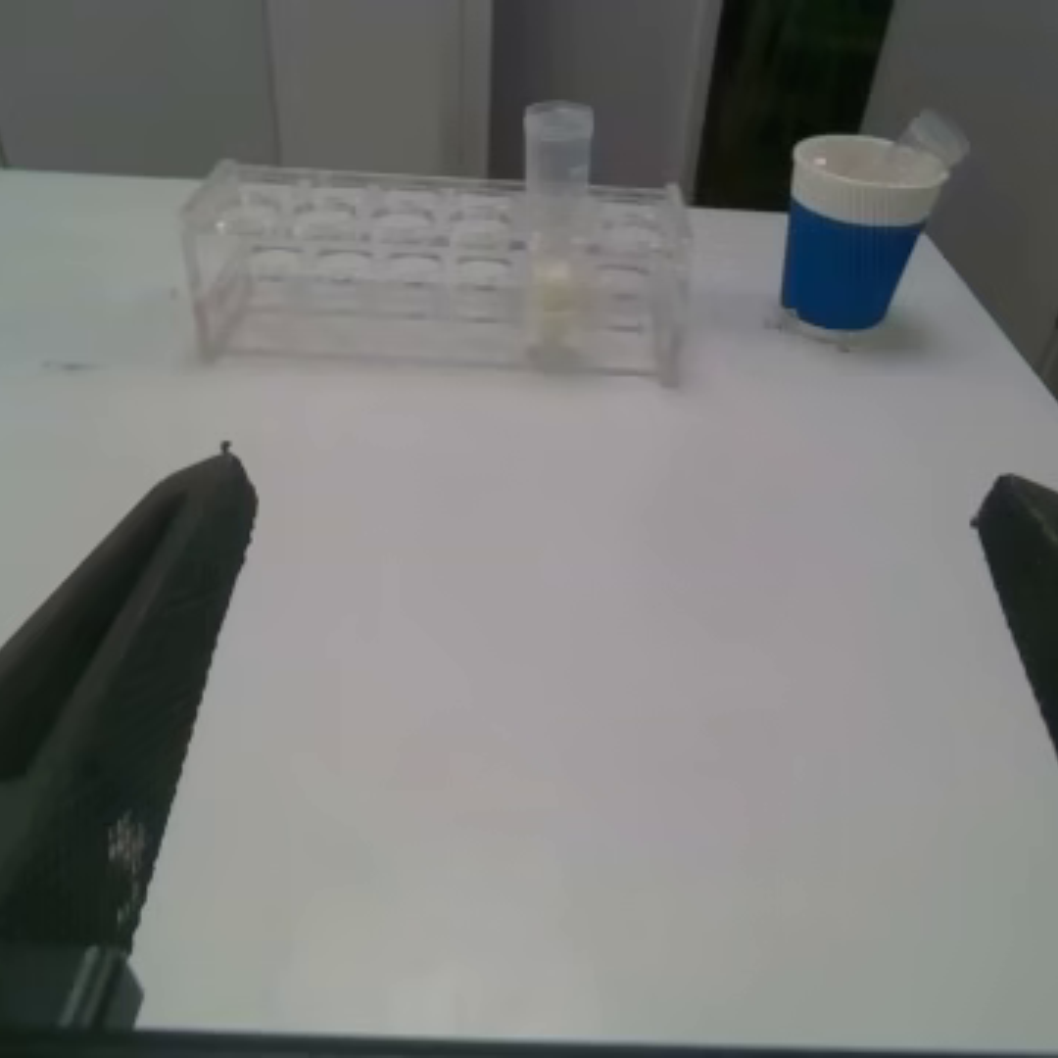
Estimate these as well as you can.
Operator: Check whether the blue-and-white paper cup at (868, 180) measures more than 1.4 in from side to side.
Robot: Yes
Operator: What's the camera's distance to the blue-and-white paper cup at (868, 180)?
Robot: Roughly 50.6 cm.
